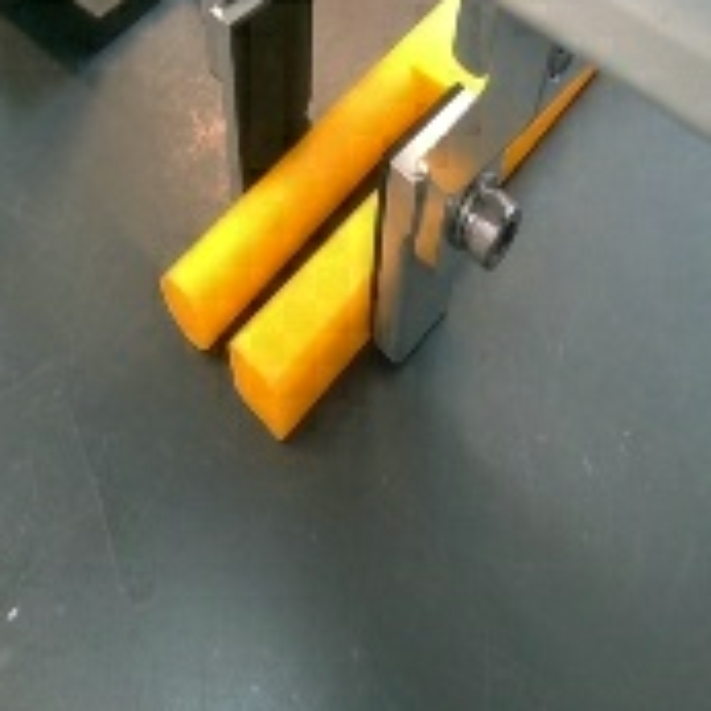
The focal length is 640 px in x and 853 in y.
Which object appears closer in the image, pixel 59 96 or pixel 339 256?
pixel 339 256

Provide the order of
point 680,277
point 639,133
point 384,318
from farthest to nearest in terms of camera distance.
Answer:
point 639,133 > point 680,277 > point 384,318

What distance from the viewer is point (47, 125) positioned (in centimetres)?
17.4

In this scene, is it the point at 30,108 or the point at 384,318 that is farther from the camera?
the point at 30,108

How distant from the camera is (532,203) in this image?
0.163m

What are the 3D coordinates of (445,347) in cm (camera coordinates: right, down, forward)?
(2.0, -0.1, 14.3)

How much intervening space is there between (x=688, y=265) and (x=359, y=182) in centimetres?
8.2

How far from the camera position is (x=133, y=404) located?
135 millimetres

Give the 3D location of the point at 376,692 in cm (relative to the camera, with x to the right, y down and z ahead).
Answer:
(0.3, 4.4, 11.1)

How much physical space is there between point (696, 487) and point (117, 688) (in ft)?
0.370

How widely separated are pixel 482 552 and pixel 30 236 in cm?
12.2

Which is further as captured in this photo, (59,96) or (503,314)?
(59,96)

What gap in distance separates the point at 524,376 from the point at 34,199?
0.414 feet

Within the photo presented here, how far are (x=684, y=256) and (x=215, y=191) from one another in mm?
114

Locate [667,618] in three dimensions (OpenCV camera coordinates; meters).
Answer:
(0.055, 0.035, 0.118)

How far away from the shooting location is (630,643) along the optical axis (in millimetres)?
116

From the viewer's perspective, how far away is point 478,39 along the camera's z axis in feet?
0.398

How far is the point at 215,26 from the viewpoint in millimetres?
137

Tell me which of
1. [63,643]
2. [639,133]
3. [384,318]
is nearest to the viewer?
[63,643]

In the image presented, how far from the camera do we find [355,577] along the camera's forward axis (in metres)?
0.120

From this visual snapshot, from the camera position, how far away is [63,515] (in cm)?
12.3

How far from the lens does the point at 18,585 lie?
0.117 metres

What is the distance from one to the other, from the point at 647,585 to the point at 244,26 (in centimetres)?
11.6
